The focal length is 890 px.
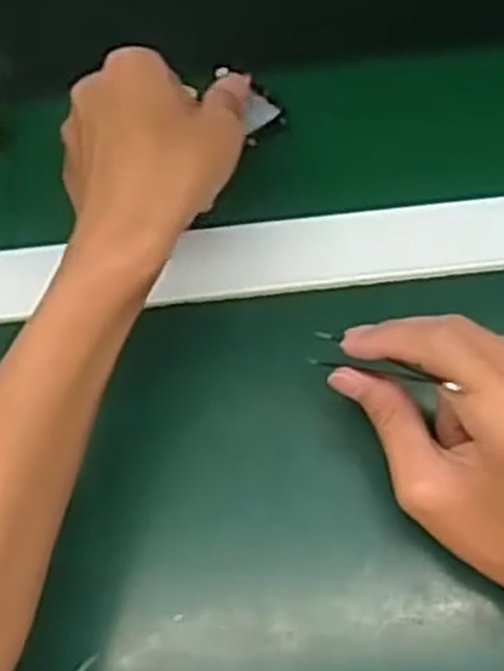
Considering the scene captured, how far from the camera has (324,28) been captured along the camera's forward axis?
0.675 metres

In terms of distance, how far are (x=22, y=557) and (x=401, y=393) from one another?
6.40 inches

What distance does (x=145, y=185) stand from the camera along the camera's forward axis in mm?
382

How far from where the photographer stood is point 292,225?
19.09 inches

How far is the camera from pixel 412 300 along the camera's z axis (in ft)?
1.485

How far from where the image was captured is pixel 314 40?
26.69 inches

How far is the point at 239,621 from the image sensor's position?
0.408m

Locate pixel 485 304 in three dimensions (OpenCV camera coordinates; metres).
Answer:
(0.121, -0.016, 0.450)

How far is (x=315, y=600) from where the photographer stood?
1.348 ft

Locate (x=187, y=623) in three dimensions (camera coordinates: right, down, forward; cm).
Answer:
(-2.9, 13.3, 41.0)

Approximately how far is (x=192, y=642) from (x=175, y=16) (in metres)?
0.465

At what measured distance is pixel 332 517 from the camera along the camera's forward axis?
1.389ft

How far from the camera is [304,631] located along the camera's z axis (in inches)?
15.90

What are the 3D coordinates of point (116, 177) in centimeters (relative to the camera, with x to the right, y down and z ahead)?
(-5.5, -6.5, 38.7)

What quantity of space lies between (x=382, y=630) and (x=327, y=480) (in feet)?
0.245

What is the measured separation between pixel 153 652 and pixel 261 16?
46.6 centimetres

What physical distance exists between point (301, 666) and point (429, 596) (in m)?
0.067
